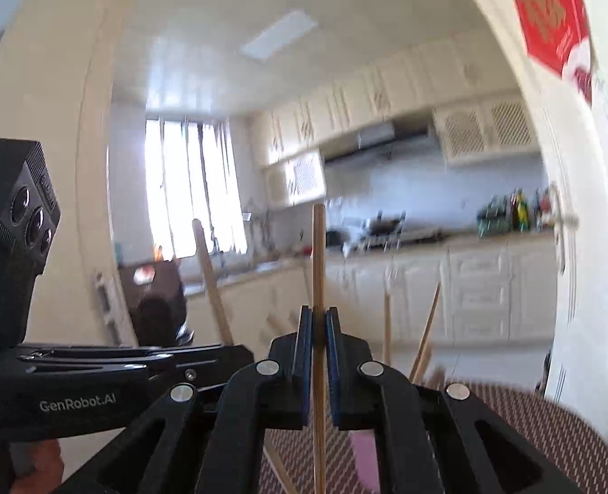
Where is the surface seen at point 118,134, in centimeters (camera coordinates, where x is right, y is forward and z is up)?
(-150.4, 174.3, 89.4)

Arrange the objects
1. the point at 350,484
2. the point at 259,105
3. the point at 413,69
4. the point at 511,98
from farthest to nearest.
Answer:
1. the point at 259,105
2. the point at 413,69
3. the point at 511,98
4. the point at 350,484

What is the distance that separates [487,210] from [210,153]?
2455 mm

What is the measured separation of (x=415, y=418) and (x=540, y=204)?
195.3 centimetres

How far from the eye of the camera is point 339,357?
0.085 m

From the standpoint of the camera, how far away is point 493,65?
128.7 centimetres

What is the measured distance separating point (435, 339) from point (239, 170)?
2324 millimetres

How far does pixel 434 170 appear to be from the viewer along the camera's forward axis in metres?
2.044

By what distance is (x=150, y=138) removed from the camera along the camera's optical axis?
2.074 meters

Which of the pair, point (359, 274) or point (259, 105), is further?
point (259, 105)

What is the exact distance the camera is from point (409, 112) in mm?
1772

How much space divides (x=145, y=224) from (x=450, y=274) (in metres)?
2.225

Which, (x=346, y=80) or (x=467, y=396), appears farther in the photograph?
(x=346, y=80)

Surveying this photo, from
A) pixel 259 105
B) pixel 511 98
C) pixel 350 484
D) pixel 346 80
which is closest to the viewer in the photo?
pixel 350 484

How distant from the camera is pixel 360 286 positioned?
2.054 meters

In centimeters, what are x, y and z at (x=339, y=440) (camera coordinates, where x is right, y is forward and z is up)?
(4.8, 33.3, -28.2)

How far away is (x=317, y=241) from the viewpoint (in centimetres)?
14.6

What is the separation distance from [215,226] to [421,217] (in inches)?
72.29

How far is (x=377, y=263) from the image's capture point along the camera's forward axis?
193.8 cm

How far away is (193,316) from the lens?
1533mm

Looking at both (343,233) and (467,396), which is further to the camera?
(343,233)

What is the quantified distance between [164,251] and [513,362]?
8.697 feet

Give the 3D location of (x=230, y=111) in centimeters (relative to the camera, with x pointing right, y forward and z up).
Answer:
(-74.6, 250.8, 135.1)
